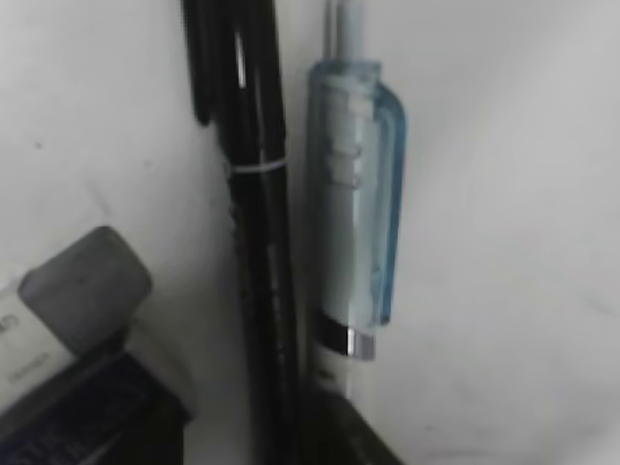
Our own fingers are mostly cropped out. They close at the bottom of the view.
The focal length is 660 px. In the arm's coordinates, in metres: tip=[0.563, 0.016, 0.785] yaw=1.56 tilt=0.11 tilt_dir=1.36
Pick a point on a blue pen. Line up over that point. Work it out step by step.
Blue pen: at (353, 225)
Where the gripper would land: (239, 422)
Error right in the image ~ 0.019 m
Error up in the image ~ 0.042 m
Image right, in the arm's axes = (cos(yaw), sin(yaw)) = (cos(1.56), sin(1.56)) = (0.011, 1.000)
Image up, in the arm's axes = (-sin(yaw), cos(yaw)) = (-1.000, 0.011)
Move = error right * image right + error up * image up = 0.019 * (0.011, 1.000) + 0.042 * (-1.000, 0.011) = (-0.042, 0.019) m
Target = tip + move = (0.563, 0.016) + (-0.042, 0.019) = (0.521, 0.035) m
Length of the move = sqrt((-0.042)**2 + 0.019**2) = 0.046 m
Lined up before the move (within 0.02 m)? 0.046 >= 0.02, so no
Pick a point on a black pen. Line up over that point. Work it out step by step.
Black pen: at (259, 306)
Where the gripper would land: (239, 422)
Error right in the image ~ 0.002 m
Error up in the image ~ 0.029 m
Image right, in the arm's axes = (cos(yaw), sin(yaw)) = (cos(1.56), sin(1.56)) = (0.011, 1.000)
Image up, in the arm's axes = (-sin(yaw), cos(yaw)) = (-1.000, 0.011)
Move = error right * image right + error up * image up = 0.002 * (0.011, 1.000) + 0.029 * (-1.000, 0.011) = (-0.029, 0.002) m
Target = tip + move = (0.563, 0.016) + (-0.029, 0.002) = (0.534, 0.018) m
Length of the move = sqrt((-0.029)**2 + 0.002**2) = 0.029 m
Lined up before the move (within 0.02 m)? 0.029 >= 0.02, so no
